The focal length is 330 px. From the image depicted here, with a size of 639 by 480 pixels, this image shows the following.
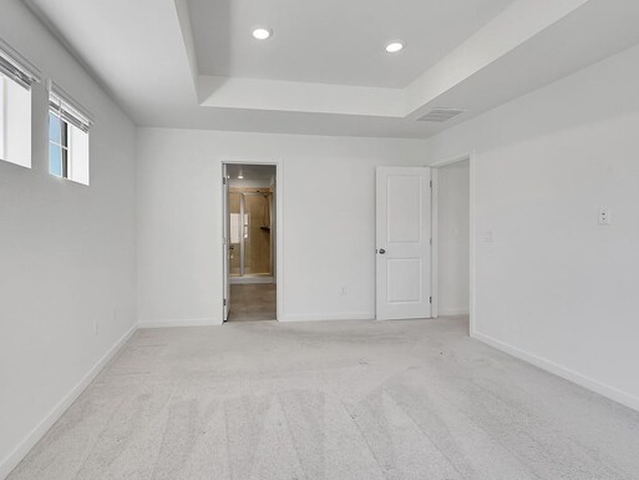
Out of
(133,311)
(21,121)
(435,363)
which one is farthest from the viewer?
(133,311)

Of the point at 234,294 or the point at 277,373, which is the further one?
the point at 234,294

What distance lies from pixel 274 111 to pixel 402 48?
4.25 feet

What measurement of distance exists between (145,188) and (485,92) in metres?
3.69

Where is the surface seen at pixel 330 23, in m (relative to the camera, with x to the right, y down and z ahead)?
(0.07, -1.58, 2.42)

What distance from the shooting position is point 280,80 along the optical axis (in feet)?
10.9

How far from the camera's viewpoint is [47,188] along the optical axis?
1.86m

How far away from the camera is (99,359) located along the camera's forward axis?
2.62 m

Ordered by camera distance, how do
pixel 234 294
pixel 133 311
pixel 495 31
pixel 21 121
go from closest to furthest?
pixel 21 121
pixel 495 31
pixel 133 311
pixel 234 294

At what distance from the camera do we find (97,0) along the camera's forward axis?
1615 millimetres

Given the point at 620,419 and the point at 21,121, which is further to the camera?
the point at 620,419

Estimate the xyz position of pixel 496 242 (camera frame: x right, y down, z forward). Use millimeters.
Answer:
(1756, 23, 3561)

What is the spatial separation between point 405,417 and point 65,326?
226 cm

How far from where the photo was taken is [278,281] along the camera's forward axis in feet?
14.0

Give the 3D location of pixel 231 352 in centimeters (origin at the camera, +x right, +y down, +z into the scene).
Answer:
(-87, 108, 318)

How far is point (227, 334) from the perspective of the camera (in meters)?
3.70

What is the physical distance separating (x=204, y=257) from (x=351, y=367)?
7.20ft

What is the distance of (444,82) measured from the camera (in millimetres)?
3051

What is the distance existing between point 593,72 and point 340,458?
3.15 m

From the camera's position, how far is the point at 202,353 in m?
3.11

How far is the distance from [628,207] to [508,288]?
1213 millimetres

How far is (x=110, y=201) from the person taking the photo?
116 inches
